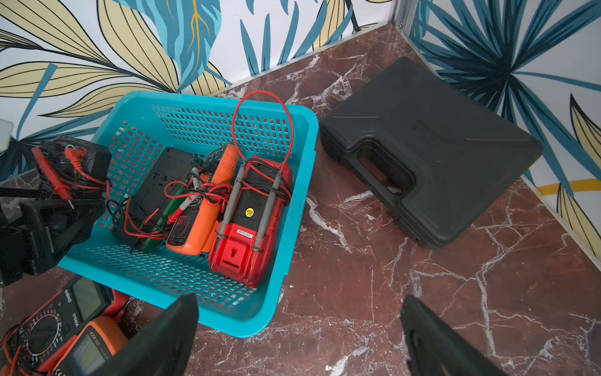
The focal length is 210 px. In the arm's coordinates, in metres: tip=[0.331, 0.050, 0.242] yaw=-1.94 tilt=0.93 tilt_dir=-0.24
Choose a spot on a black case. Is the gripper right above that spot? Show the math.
Black case: pixel (449, 152)
Where the gripper would land: (323, 298)
Offset right in the picture ≈ 0.178 m
Offset up in the picture ≈ 0.163 m
Picture right, in the arm's axes = (cos(yaw), sin(yaw)) = (cos(-1.94), sin(-1.94)) = (-0.361, -0.933)
Picture up, in the arm's axes = (-sin(yaw), cos(yaw)) = (0.933, -0.361)
Move = offset right × picture right + offset up × picture up = 0.178 × (-0.361, -0.933) + 0.163 × (0.933, -0.361) = (0.088, -0.225) m
Goal = tip + move = (0.331, 0.050) + (0.088, -0.225) = (0.419, -0.175) m
Length of the move = √(0.088² + (-0.225)²) = 0.242 m
Lined up (within 0.02 m)? 0.242 ≥ 0.02, so no
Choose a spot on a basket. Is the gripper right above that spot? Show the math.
Basket: pixel (153, 122)
Where the gripper would land: (323, 298)
Offset right in the picture ≈ -0.298 m
Offset up in the picture ≈ 0.273 m
Picture right, in the arm's axes = (cos(yaw), sin(yaw)) = (cos(-1.94), sin(-1.94)) = (-0.361, -0.933)
Picture up, in the arm's axes = (-sin(yaw), cos(yaw)) = (0.933, -0.361)
Move = offset right × picture right + offset up × picture up = -0.298 × (-0.361, -0.933) + 0.273 × (0.933, -0.361) = (0.362, 0.179) m
Goal = tip + move = (0.331, 0.050) + (0.362, 0.179) = (0.693, 0.229) m
Length of the move = √(0.362² + 0.179²) = 0.404 m
Lined up (within 0.02 m)? 0.404 ≥ 0.02, so no
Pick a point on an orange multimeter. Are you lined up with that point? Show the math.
Orange multimeter: pixel (192, 232)
Where the gripper would land: (323, 298)
Offset right in the picture ≈ -0.167 m
Offset up in the picture ≈ 0.074 m
Picture right, in the arm's axes = (cos(yaw), sin(yaw)) = (cos(-1.94), sin(-1.94)) = (-0.361, -0.933)
Picture up, in the arm's axes = (-sin(yaw), cos(yaw)) = (0.933, -0.361)
Move = offset right × picture right + offset up × picture up = -0.167 × (-0.361, -0.933) + 0.074 × (0.933, -0.361) = (0.129, 0.129) m
Goal = tip + move = (0.331, 0.050) + (0.129, 0.129) = (0.460, 0.179) m
Length of the move = √(0.129² + 0.129²) = 0.182 m
Lined up (within 0.02 m)? 0.182 ≥ 0.02, so no
